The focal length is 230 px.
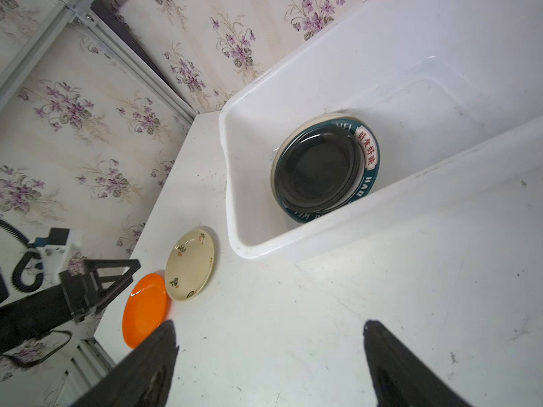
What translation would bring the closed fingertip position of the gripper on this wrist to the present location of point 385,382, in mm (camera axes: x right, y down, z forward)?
(42, 9, -14)

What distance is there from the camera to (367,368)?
298 mm

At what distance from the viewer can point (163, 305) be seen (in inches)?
20.19

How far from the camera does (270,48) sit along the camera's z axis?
54.6 centimetres

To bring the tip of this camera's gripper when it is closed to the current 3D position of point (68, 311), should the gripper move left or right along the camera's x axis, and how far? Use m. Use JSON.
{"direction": "left", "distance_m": 0.299}

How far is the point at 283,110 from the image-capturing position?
46.7cm

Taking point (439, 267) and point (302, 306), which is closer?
point (439, 267)

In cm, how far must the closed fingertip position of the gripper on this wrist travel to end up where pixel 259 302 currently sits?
33.5

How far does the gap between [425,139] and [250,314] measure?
0.405 m

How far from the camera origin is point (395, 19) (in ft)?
1.236

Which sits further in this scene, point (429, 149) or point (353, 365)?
point (429, 149)

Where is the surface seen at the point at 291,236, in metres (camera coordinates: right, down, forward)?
(0.022, 0.035, 0.258)

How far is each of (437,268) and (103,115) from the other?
2.750ft

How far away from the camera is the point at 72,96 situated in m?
0.584

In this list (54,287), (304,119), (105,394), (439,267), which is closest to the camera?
(105,394)

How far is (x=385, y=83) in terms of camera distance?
447 millimetres

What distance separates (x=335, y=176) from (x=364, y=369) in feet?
0.824

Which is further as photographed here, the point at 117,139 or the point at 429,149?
the point at 117,139

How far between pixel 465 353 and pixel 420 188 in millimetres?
192

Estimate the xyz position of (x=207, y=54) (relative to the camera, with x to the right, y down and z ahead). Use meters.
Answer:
(-0.177, -0.387, 0.626)

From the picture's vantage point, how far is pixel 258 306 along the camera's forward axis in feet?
1.333

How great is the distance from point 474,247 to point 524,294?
6.0 cm

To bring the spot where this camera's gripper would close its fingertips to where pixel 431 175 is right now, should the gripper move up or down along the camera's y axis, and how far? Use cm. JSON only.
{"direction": "up", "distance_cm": 7.4}

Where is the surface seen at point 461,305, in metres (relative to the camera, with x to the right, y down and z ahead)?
(0.227, 0.115, 0.276)

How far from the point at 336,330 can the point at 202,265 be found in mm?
309

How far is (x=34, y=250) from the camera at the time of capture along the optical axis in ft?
1.143

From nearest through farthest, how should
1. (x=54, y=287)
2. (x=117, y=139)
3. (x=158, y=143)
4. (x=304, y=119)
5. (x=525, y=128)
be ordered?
1. (x=525, y=128)
2. (x=54, y=287)
3. (x=304, y=119)
4. (x=117, y=139)
5. (x=158, y=143)
